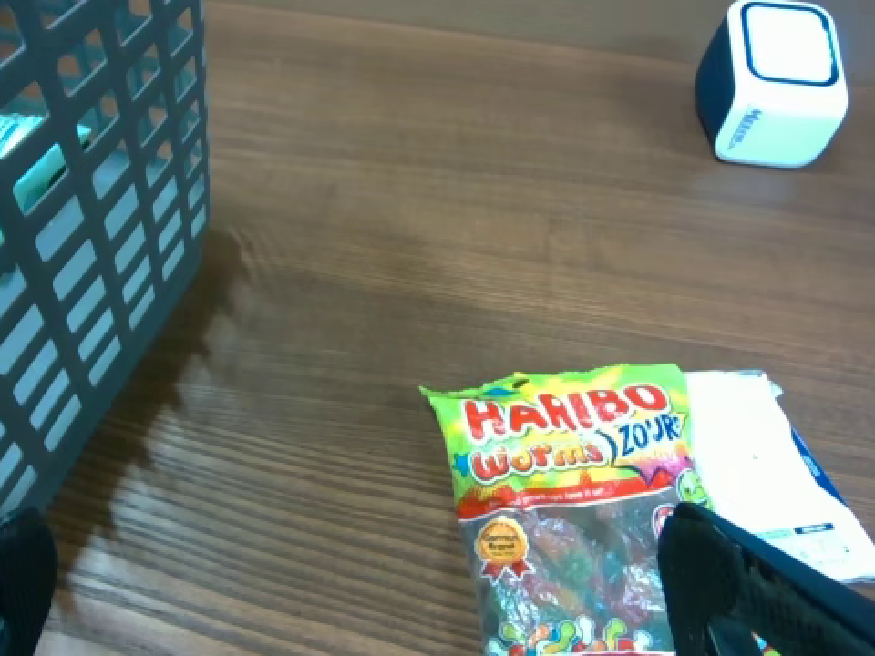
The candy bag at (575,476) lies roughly 21.7 centimeters from the fingertips.
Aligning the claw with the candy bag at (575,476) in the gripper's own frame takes 10.3 centimeters to the right and 11.6 centimeters down.
